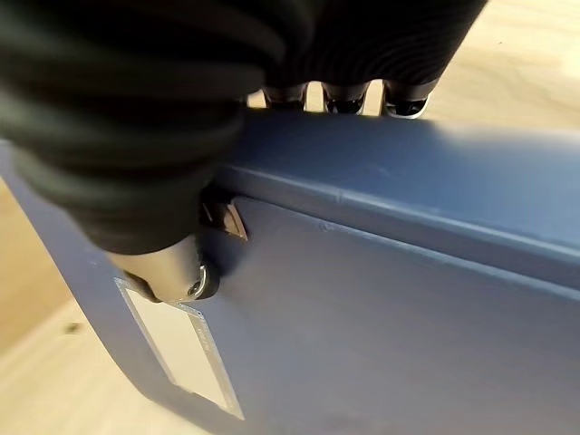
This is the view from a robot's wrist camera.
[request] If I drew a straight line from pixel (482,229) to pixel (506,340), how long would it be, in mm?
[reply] Approximately 32 mm.
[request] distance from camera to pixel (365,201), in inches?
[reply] Approximately 3 in.
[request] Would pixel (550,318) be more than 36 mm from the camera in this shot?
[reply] Yep.
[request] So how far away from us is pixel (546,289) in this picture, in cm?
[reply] Approximately 6 cm.
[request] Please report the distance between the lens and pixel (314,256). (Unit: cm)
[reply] Approximately 8 cm.
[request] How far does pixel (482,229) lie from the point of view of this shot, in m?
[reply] Approximately 0.07 m.
